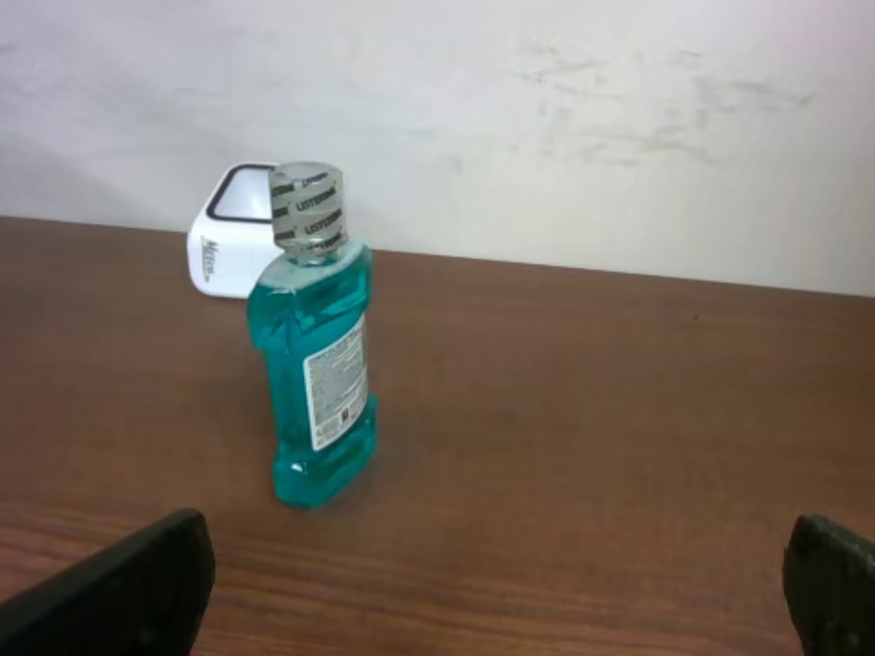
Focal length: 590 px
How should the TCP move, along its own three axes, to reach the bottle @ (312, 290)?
In the end effector's own frame, reaching the bottle @ (312, 290) takes a move of 3.3 inches to the left, 0.9 inches down and 6.8 inches forward.
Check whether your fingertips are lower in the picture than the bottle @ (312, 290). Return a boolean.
True.
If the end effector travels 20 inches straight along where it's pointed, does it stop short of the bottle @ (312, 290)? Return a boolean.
False
